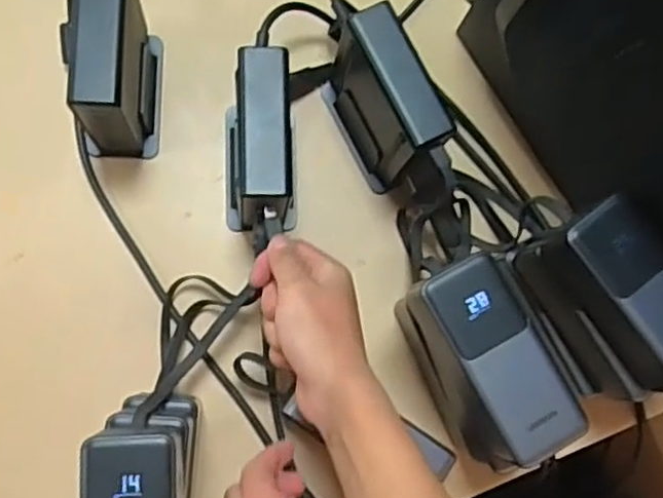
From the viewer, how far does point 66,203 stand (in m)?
0.60

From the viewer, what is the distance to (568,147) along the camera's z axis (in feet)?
1.93

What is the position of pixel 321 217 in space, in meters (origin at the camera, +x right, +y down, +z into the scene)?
(-0.009, -0.027, 0.592)

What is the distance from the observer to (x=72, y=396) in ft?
1.96

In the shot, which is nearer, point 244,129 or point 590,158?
point 244,129

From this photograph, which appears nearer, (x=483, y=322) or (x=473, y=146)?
(x=483, y=322)

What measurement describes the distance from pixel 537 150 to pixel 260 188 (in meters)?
0.27

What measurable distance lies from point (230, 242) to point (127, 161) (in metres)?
0.11

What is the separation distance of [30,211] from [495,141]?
40.2 cm

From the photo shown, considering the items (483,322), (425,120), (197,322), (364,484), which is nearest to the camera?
(364,484)

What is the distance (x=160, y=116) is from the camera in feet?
1.93

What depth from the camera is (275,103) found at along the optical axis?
483 mm

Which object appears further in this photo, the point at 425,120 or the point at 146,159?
the point at 146,159

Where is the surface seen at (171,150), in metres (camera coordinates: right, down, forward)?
(-0.133, -0.082, 0.587)

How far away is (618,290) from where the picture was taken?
45.4 cm

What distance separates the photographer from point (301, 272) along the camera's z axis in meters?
0.46

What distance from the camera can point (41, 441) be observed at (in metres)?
0.59

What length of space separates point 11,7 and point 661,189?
0.55 m

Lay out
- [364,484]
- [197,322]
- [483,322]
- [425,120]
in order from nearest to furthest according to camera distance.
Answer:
1. [364,484]
2. [483,322]
3. [425,120]
4. [197,322]

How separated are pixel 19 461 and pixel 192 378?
167 mm

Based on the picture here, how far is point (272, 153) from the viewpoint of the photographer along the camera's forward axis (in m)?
0.48

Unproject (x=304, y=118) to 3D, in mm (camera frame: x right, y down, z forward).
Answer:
(-23, -111, 604)

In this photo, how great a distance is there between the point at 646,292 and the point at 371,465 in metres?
0.21
